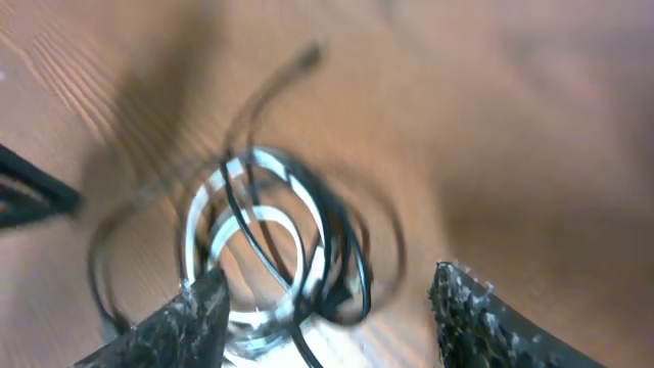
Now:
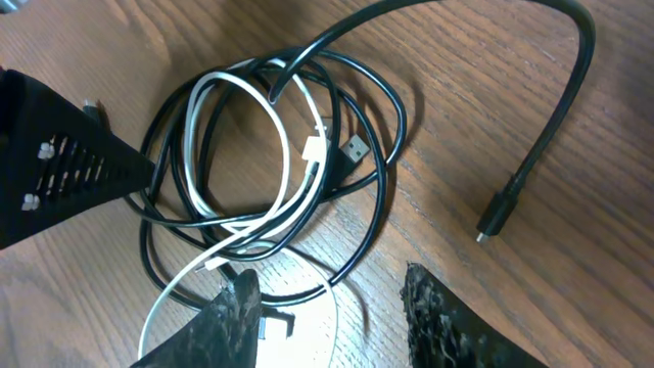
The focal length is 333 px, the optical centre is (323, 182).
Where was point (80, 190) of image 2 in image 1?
moved
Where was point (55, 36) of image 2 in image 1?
[58, 166]
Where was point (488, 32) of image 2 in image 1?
[370, 160]
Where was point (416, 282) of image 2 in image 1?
on the gripper
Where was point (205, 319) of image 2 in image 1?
on the gripper
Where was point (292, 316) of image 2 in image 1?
out of view
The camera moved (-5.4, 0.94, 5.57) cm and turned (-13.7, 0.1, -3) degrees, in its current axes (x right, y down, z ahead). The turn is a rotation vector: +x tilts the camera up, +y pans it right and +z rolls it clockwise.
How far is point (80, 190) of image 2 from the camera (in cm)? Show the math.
Match in image 1: it moved, so can't triangulate
Depth ≈ 14.8 cm
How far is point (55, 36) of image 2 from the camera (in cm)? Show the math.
Match in image 1: (58, 166)
Lens distortion: small
With the camera's turn undone = (58, 166) rotated by (13.7, -0.1, 3) degrees = (48, 69)
Parallax in y = 69 - 36 = 33 px
Pixels from centre = 69 - 182 = -113 px
Depth = (focal length * move down - pixels from centre * move ahead) / parallax = (333 * 0.94 - (-113) * 5.57) / 33 = (313.02 - (-629.41)) / 33 = 942.43 / 33 = 28.6 cm
